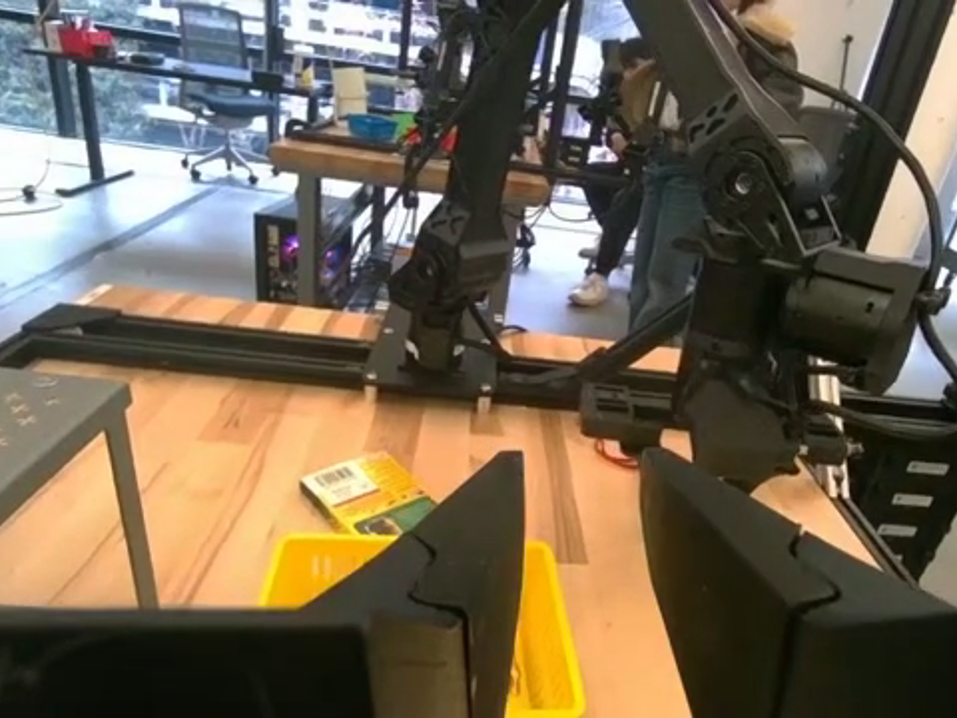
In the direction the gripper is pointing, how far off is the yellow basket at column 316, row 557? Roughly is fine. -> approx. 0.20 m
Camera view: the yellow basket left or right of the gripper? -> left
Up or down, and how much, to bring the fingers in line with the yellow basket in the wrist camera picture? Roughly is fine. -> 0.17 m down
